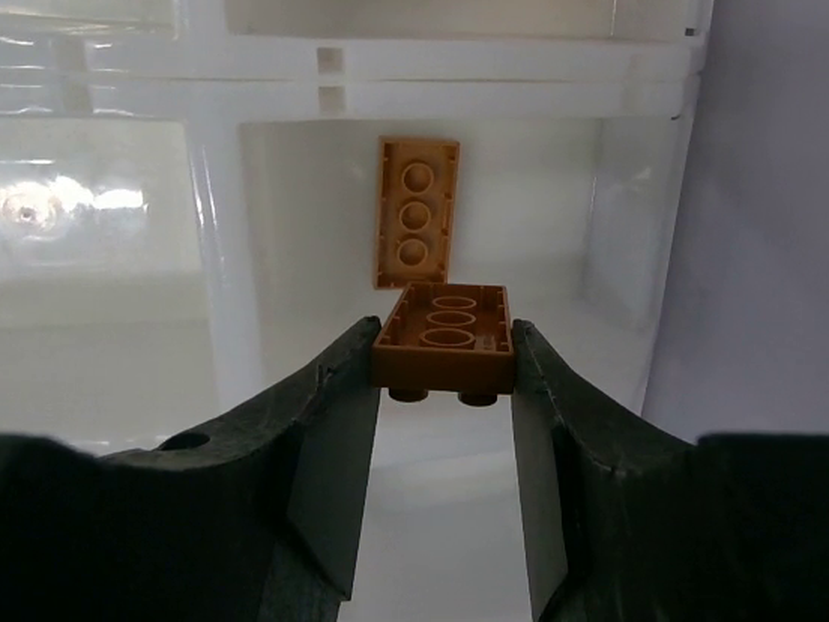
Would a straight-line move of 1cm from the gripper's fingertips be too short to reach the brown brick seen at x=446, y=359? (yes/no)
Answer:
yes
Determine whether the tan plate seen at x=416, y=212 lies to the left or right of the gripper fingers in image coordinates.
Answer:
left
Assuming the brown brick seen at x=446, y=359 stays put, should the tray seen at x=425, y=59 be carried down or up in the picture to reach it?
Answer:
down
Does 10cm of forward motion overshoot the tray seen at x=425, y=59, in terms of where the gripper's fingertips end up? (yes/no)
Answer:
yes
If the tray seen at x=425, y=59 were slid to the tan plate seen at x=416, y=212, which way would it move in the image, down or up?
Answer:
down
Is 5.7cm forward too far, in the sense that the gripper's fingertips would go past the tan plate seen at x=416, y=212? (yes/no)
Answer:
no
